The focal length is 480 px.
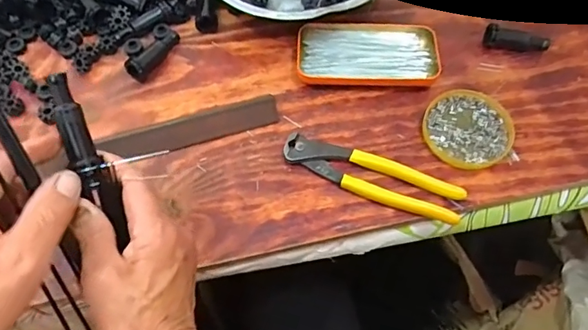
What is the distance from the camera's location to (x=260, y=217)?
424 millimetres

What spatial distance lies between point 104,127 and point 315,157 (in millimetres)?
211

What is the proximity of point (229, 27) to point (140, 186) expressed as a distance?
0.283m

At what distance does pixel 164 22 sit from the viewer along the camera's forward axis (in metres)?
0.527

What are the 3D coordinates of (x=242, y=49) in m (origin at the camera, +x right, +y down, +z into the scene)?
(-0.056, -0.125, 0.524)

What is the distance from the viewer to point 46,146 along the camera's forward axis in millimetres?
307

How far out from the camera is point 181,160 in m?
0.451

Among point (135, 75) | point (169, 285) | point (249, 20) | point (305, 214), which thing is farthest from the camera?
point (249, 20)

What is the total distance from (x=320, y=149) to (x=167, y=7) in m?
0.239

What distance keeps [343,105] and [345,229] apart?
0.434ft

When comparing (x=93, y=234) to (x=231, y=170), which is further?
(x=231, y=170)

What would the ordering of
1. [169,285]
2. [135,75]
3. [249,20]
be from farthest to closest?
1. [249,20]
2. [135,75]
3. [169,285]

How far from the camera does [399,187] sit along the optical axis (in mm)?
445

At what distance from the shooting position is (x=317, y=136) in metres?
0.467

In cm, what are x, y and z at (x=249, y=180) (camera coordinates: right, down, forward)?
(-4.1, 1.5, 44.2)

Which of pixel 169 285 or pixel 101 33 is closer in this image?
pixel 169 285

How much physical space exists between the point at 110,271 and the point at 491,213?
13.46 inches

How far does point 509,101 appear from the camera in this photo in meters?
0.491

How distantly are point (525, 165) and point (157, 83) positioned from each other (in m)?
0.372

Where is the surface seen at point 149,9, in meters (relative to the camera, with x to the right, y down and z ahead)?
(-0.158, -0.169, 0.525)

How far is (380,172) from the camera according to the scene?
44.4 centimetres

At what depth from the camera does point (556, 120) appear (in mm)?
484

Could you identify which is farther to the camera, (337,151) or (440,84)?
(440,84)
